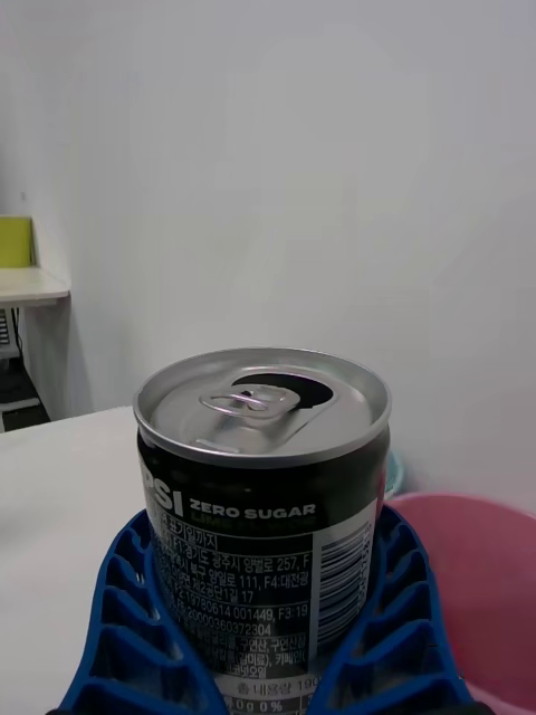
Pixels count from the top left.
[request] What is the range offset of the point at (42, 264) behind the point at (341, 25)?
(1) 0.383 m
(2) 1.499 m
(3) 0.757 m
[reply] 2
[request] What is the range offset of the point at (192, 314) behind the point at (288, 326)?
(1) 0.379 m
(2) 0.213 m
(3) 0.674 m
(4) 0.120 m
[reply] 2
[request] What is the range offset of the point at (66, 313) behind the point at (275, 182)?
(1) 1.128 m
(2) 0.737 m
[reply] 1
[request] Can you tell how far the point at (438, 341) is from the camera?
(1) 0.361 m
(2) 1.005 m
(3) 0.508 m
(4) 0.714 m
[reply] 1
